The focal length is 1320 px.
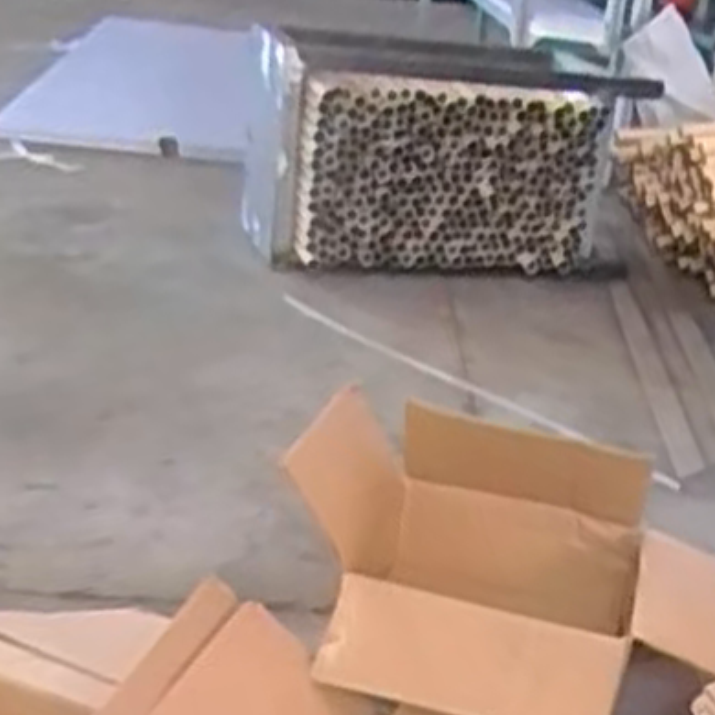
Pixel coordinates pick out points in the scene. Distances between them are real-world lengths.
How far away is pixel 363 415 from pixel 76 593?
419mm

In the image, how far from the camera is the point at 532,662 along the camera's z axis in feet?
4.354

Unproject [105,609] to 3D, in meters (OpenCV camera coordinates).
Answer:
(-0.299, 0.301, 1.584)

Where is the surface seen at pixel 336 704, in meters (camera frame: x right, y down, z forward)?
(-0.024, 0.355, 1.327)

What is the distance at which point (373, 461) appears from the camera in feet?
5.242

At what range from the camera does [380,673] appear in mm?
1336

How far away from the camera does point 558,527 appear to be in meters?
1.604

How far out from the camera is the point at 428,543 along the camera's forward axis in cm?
165.0

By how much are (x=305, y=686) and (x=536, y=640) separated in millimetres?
243

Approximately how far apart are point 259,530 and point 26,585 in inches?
12.58

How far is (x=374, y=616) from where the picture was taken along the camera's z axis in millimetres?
1377

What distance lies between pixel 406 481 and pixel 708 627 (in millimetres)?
416

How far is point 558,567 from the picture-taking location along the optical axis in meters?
1.609

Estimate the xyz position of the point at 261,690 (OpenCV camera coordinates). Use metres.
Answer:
(-0.099, 0.335, 1.319)

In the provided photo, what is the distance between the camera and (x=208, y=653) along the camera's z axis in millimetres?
1307

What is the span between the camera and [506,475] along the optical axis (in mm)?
1614
